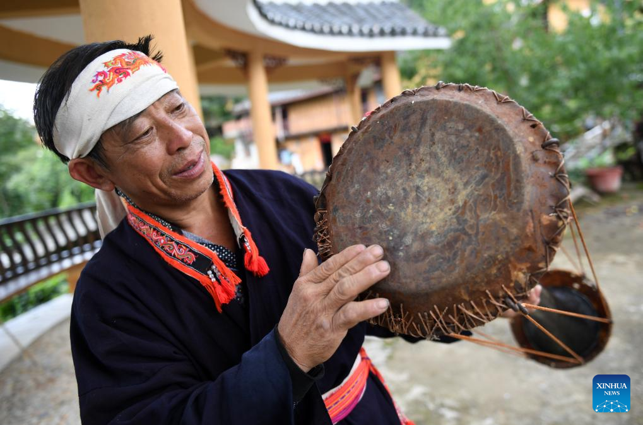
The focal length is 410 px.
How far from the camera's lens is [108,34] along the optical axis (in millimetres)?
1786

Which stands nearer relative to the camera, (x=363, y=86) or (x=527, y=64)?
(x=527, y=64)

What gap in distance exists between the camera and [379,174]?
1139 millimetres

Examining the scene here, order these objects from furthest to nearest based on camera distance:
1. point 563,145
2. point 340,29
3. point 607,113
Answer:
point 563,145
point 607,113
point 340,29

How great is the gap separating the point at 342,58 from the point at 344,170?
25.3ft

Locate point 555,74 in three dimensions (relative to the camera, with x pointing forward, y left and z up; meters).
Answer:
(8.98, -5.10, 3.01)

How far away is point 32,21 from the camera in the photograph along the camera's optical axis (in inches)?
172

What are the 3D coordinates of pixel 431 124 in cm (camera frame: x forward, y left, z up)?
(110, -29, 23)

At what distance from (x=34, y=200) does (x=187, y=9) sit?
1153 centimetres

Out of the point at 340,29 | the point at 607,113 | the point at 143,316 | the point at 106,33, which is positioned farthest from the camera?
the point at 607,113

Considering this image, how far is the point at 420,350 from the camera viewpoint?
151 inches

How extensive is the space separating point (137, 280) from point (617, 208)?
10.3 metres

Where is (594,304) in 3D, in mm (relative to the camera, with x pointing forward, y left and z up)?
(1773, -1173, -394)

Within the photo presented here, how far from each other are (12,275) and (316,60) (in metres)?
7.03

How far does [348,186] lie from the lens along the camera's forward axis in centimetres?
116

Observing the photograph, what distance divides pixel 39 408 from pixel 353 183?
369 centimetres

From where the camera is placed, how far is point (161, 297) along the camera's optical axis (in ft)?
3.85

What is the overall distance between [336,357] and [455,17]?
1059cm

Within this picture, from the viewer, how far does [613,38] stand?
27.6 feet

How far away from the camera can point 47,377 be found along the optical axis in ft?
12.8

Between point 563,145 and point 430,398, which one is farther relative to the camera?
point 563,145

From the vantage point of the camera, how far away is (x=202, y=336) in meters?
1.16

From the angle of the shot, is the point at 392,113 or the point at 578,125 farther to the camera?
the point at 578,125
